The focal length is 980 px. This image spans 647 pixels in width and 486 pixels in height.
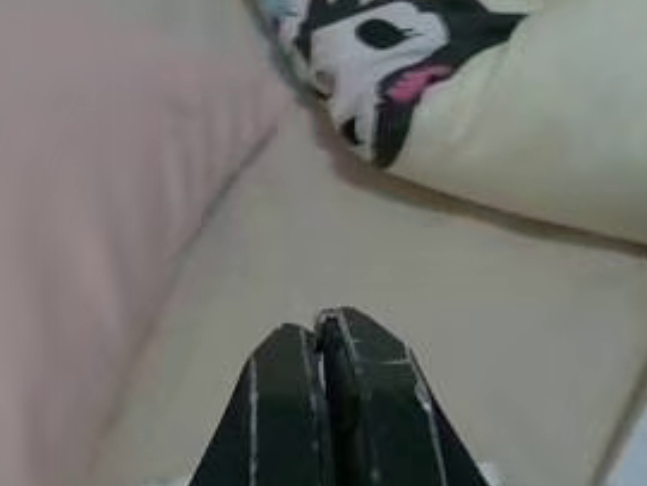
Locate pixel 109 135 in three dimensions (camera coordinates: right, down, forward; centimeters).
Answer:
(-8.0, -4.0, 35.6)

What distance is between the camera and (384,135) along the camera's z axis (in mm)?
427

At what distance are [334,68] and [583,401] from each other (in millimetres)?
181

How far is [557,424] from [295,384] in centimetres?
32.5

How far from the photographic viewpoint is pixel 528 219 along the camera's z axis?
1.504 feet

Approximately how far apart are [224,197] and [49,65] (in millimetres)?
113

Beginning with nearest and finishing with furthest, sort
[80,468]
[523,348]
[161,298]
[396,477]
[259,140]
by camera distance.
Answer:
[396,477]
[80,468]
[161,298]
[523,348]
[259,140]

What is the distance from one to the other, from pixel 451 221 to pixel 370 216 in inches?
1.49

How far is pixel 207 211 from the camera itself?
0.44 meters

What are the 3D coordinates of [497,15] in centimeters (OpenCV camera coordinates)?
(8.0, -10.6, 45.6)

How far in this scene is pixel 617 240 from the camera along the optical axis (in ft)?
1.50

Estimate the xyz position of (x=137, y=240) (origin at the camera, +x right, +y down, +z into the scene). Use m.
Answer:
(-0.069, -0.001, 0.353)

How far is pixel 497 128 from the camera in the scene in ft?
1.39

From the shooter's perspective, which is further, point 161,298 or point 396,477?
point 161,298

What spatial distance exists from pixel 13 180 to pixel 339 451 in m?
0.26

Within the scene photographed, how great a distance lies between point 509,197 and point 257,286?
118mm

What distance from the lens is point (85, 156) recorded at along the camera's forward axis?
0.34 m

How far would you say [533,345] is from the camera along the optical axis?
41.7 cm

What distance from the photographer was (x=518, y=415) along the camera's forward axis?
395 mm

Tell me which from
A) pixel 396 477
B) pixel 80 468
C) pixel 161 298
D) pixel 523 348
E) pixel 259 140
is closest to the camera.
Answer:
pixel 396 477

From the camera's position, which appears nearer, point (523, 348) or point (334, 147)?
point (523, 348)

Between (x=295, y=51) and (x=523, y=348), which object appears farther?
(x=295, y=51)

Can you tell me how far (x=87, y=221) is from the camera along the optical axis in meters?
0.33
